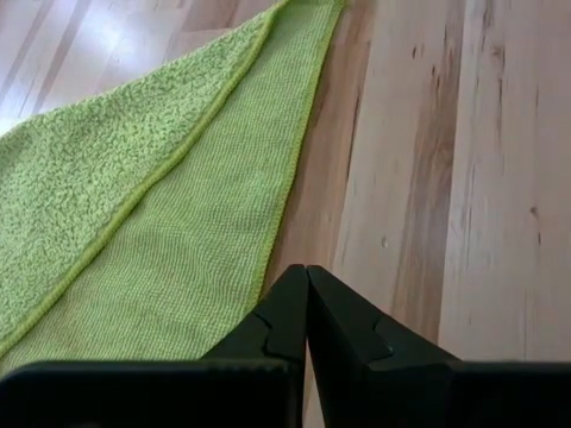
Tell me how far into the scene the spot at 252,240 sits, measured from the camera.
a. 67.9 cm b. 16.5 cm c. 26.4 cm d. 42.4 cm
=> b. 16.5 cm
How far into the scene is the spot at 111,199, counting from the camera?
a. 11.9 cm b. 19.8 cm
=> b. 19.8 cm
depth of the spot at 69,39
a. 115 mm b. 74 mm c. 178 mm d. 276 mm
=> d. 276 mm
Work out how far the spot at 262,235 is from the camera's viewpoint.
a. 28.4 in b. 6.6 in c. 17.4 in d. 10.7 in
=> b. 6.6 in
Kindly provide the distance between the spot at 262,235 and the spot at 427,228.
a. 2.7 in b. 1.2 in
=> a. 2.7 in
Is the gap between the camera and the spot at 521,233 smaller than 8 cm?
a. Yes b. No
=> b. No
